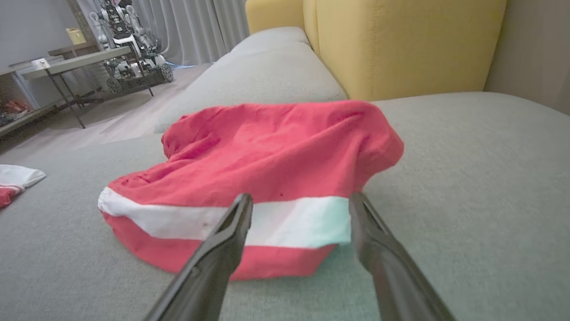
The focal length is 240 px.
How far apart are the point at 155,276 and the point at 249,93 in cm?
53.6

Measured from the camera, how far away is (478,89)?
52.2cm

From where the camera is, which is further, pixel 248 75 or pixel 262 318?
pixel 248 75

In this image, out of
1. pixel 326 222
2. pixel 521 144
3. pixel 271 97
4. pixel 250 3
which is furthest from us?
pixel 250 3

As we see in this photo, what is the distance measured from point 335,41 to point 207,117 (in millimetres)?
635

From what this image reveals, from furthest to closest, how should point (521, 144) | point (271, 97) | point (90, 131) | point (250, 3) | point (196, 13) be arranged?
point (196, 13) > point (250, 3) > point (90, 131) > point (271, 97) > point (521, 144)

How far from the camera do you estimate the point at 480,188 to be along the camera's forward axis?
0.22 m

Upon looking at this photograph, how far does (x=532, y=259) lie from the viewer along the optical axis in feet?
0.54

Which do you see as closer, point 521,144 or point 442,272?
point 442,272

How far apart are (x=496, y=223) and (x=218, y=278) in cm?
22.9

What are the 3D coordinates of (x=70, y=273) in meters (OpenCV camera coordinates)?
(-0.192, 0.102, 0.220)

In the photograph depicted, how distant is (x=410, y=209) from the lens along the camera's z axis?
0.21 metres

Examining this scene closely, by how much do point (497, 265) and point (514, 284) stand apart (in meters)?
0.01

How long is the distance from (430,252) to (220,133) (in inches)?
9.39

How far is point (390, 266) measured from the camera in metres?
0.07

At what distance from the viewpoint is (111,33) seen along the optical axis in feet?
7.59

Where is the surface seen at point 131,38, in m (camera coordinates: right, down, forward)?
(-1.476, -1.177, 2.360)

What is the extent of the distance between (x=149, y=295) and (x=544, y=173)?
1.251 feet

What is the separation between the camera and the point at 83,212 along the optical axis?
0.29m

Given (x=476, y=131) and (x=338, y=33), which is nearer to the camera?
(x=476, y=131)

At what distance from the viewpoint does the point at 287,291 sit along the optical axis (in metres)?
0.18

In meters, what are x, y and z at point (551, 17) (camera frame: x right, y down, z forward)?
(0.451, -0.242, 0.364)

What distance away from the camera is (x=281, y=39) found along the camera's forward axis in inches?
58.49
